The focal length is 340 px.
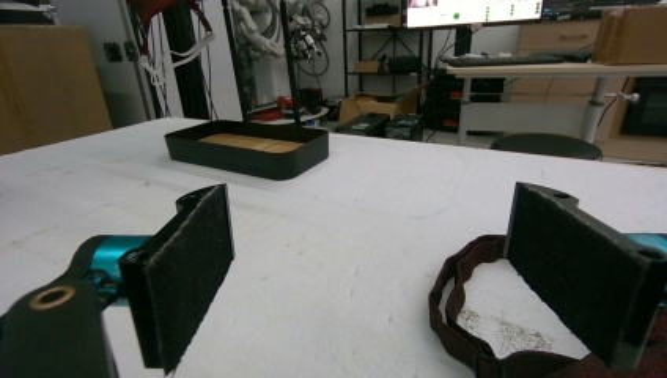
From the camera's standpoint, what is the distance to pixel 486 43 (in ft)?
9.261

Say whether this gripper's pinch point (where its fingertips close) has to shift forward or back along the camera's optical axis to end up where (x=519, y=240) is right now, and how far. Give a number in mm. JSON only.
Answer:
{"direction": "back", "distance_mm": 21}

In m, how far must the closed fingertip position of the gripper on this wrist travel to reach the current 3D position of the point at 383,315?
0.091

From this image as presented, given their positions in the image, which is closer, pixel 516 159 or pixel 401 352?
pixel 401 352

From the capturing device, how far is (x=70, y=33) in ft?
5.334

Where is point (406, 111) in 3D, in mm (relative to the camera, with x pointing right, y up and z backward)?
(593, 625, -2767)

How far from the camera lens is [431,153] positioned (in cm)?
41.2

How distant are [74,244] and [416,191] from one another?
0.920 feet

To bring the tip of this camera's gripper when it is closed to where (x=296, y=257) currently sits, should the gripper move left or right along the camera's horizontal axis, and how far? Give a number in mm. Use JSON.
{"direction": "left", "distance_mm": 33}

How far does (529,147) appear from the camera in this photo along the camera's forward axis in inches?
44.32

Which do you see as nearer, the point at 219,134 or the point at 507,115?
the point at 219,134

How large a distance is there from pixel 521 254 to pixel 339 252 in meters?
0.151

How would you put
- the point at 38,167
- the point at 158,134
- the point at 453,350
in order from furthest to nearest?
the point at 158,134 → the point at 38,167 → the point at 453,350

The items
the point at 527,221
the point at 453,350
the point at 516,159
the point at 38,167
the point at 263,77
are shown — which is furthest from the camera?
the point at 263,77

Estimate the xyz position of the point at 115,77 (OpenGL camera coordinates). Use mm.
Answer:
(-1325, 671, -2064)

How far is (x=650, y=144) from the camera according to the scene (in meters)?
2.003

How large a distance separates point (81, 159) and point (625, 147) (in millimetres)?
2608

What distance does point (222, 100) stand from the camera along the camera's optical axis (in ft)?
6.247

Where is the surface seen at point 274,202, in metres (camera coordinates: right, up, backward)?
(-0.053, -0.013, -0.308)

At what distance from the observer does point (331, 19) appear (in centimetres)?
329.6

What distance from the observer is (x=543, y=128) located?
172.5cm

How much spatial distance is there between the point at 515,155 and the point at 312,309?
0.318 meters

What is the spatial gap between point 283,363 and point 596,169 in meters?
0.360

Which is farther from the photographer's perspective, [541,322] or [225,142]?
[225,142]

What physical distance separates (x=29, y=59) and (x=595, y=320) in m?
2.102

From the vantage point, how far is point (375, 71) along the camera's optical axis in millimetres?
3065

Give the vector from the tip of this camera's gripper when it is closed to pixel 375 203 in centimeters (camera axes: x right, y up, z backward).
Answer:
(2.7, -0.7, -18.2)
